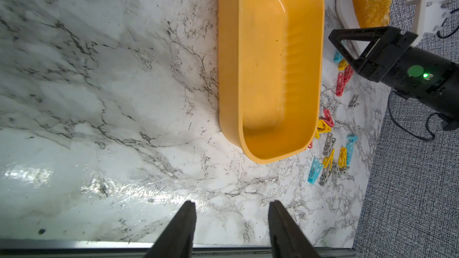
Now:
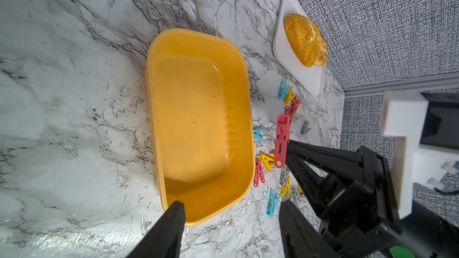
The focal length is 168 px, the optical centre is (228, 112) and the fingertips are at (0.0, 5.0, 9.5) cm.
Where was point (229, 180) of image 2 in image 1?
[283, 135]
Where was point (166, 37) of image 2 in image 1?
out of view
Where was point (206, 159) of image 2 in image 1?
[263, 108]
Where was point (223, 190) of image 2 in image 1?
[277, 143]
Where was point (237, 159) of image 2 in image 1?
[294, 113]
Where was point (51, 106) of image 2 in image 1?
[131, 7]
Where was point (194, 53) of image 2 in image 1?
out of view
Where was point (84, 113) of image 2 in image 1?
[159, 24]
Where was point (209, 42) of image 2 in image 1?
out of view
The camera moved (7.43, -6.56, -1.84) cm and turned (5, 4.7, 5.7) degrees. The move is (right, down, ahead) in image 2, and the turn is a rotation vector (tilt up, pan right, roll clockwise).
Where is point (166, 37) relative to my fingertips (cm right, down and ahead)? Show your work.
Match in image 1: out of view, so can't triangulate
Depth ≈ 20.4 cm
Right of the camera ≈ -7.5 cm
Down from the camera ≈ -8.6 cm
Offset = (right, down, depth) - fingertips = (-7.5, -8.6, 20.4) - (0.0, 5.0, 9.5) = (-7.5, -13.6, 10.9) cm
Between the fingers? no
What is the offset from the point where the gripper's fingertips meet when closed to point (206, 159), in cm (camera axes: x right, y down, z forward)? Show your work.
Match in image 1: (263, 108)
Lens distortion: small
With the camera's turn undone = (263, 108) rotated by (-5, -4.7, -5.7) degrees = (249, 120)
Shift in x = 249 - 206 = 43 px
Pixels from centre = 249 - 228 = 21 px
Depth = (focal length × move right - pixels from centre × move ahead) / shift = (168 × 7.43 - 21 × (-1.84)) / 43 = (1248.24 - (-38.64)) / 43 = 1286.88 / 43 = 29.9 cm
Right of the camera ≈ -3.9 cm
Down from the camera ≈ 7.7 cm
Offset = (right, down, depth) - fingertips = (-3.9, 7.7, 29.9) - (0.0, 5.0, 9.5) = (-3.9, 2.7, 20.4) cm
Between the fingers? no
